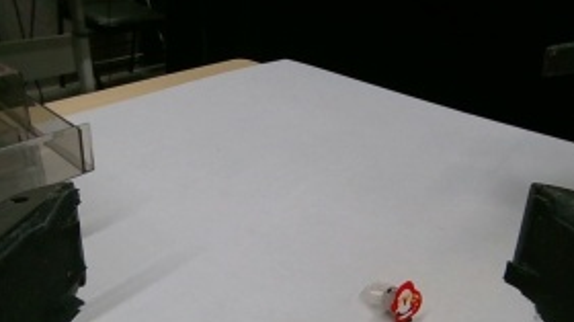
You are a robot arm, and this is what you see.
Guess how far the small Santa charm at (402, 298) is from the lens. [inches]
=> About 10.2 in.
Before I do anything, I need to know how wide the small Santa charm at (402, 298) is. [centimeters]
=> Close to 2.2 cm.
